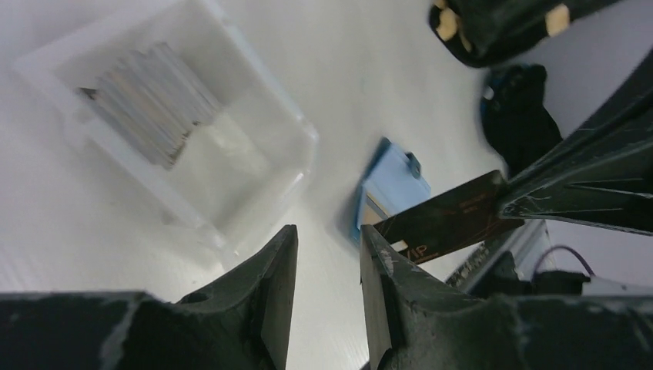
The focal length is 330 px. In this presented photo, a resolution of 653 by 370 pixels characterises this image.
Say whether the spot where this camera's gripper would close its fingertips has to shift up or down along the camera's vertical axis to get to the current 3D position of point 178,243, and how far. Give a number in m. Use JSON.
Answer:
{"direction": "down", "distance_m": 0.028}

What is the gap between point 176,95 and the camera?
20.2 centimetres

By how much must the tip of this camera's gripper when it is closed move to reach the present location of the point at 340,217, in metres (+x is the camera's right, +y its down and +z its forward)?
(0.012, 0.017, 0.229)

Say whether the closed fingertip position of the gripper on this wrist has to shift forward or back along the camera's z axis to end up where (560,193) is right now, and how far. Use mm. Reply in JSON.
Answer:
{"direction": "forward", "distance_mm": 25}

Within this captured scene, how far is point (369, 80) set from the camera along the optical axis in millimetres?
426

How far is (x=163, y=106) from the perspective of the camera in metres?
0.197

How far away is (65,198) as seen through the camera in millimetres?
224

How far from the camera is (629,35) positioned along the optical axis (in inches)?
21.80

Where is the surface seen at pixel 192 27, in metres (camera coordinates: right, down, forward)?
(-0.098, -0.111, 0.232)

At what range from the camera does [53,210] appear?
0.723ft

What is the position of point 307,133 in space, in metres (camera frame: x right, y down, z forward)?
(-0.019, -0.042, 0.268)

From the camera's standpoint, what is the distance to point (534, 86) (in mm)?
632

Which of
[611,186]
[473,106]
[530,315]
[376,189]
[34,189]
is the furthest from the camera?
[473,106]

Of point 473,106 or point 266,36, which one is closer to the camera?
point 266,36

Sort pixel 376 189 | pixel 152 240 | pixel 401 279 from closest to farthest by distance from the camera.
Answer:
pixel 401 279
pixel 152 240
pixel 376 189

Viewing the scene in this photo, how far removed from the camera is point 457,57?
567 millimetres

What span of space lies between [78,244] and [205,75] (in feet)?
0.499

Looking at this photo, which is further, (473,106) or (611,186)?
(473,106)

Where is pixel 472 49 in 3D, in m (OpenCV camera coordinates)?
(0.241, -0.233, 0.566)

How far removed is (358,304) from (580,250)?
64.0 centimetres

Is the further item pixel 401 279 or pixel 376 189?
pixel 376 189

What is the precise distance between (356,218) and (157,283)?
0.211 meters

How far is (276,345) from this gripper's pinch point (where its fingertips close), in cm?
6.3

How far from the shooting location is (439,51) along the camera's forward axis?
1.760ft

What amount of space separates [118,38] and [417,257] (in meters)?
0.222

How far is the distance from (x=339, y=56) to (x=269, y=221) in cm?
22.2

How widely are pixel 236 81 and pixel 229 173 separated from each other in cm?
8.4
